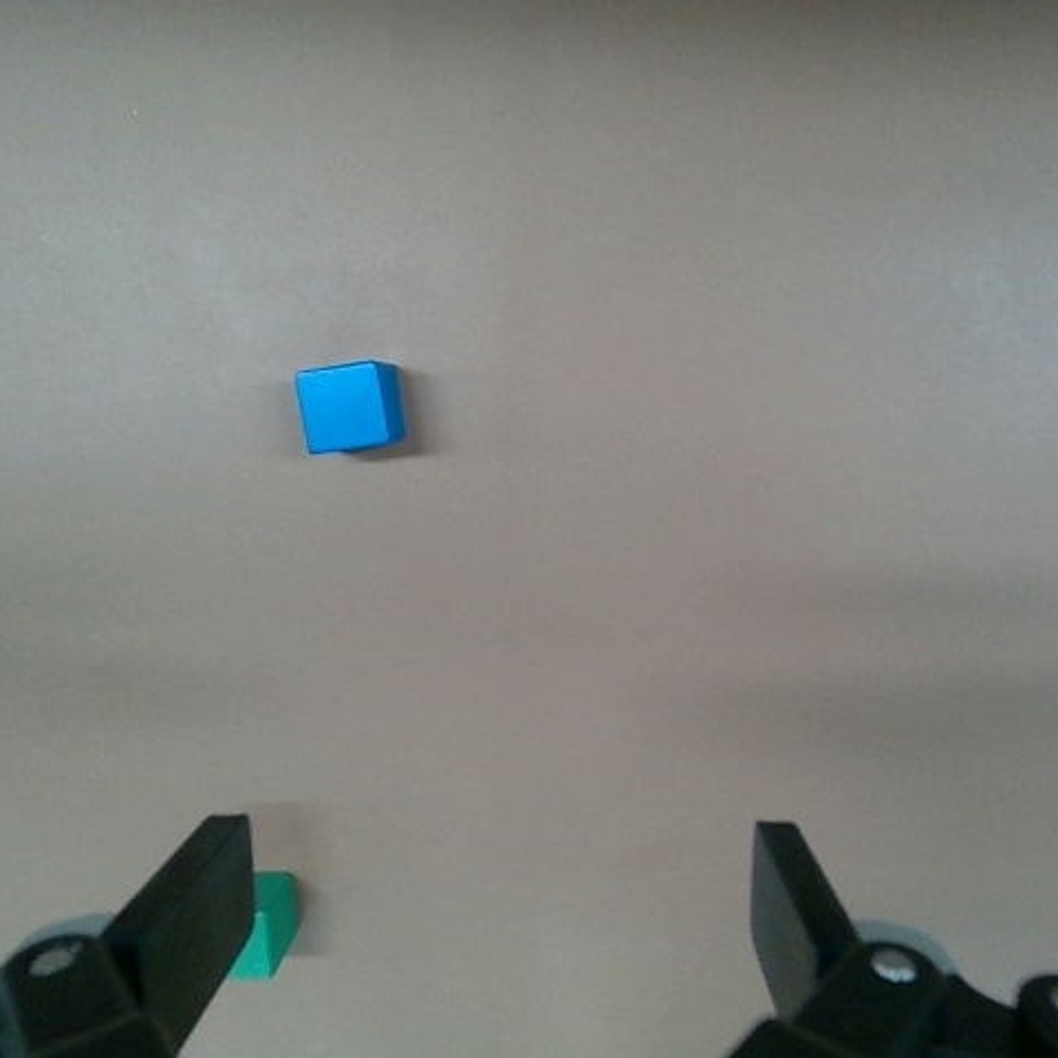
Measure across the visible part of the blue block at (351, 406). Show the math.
Actual span ~ 5.0 cm
Endpoints: (345, 364), (357, 449)
Apparent span = sqrt((357 - 345)**2 + (449 - 364)**2) = 86 px
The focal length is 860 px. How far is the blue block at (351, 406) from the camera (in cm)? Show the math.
Distance from the camera = focal length * actual span / apparent span = 860 * 5.0 / 86 = 50.0 cm
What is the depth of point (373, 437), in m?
0.503
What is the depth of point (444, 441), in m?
0.547
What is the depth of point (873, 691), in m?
0.564
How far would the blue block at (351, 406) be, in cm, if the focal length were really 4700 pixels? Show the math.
Distance from the camera = focal length * actual span / apparent span = 4700 * 5.0 / 86 = 273.3 cm
